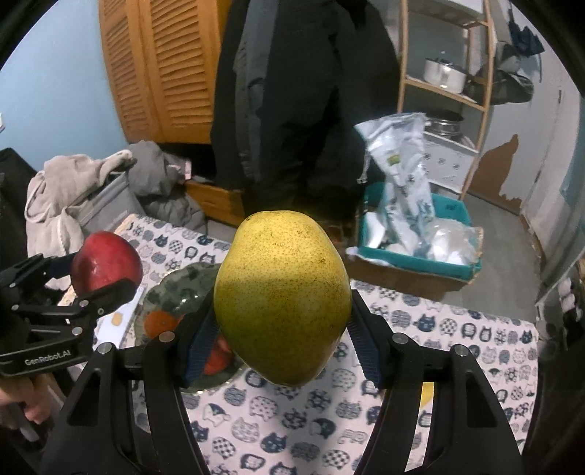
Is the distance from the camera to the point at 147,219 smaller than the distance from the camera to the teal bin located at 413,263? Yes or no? no
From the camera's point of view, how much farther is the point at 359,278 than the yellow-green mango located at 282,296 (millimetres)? 495 mm
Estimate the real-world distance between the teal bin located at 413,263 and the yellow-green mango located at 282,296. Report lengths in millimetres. 499 mm
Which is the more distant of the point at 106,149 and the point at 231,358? the point at 106,149
